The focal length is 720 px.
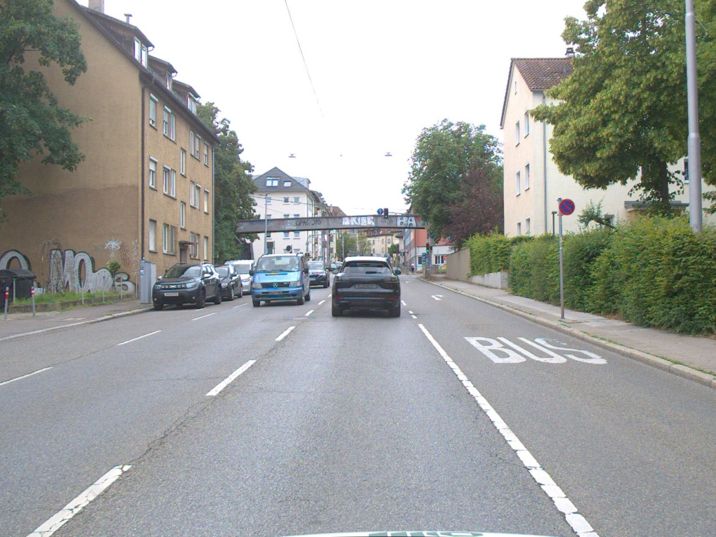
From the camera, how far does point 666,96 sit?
72.3 ft

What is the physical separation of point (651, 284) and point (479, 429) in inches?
397

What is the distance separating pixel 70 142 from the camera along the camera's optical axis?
97.8 ft

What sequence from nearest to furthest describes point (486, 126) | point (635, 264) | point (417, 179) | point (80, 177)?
point (635, 264) < point (80, 177) < point (486, 126) < point (417, 179)

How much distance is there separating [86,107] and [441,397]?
95.5ft

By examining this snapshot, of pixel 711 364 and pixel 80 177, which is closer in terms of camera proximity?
pixel 711 364

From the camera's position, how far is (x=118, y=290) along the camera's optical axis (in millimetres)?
32554

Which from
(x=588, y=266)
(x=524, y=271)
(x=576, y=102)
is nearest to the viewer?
(x=588, y=266)

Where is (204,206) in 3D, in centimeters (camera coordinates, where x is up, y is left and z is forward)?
(364, 950, 4520)

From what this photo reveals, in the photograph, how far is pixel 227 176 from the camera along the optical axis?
59247 mm

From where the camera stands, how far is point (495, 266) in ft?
126

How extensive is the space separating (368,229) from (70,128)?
153ft

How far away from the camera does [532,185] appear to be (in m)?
39.4

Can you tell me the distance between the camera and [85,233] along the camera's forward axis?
32804 millimetres

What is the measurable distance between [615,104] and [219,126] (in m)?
41.0

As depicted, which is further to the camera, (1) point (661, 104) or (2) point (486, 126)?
(2) point (486, 126)

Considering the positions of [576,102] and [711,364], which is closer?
[711,364]

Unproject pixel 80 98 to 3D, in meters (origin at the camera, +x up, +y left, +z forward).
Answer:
(7.26, 12.42, 32.94)

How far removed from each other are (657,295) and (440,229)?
42635 millimetres

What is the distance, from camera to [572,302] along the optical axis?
21.2 metres

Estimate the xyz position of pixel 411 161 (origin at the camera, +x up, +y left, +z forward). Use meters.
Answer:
(9.26, -4.85, 65.23)

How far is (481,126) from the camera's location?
5786cm

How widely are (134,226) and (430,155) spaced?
29.0 meters
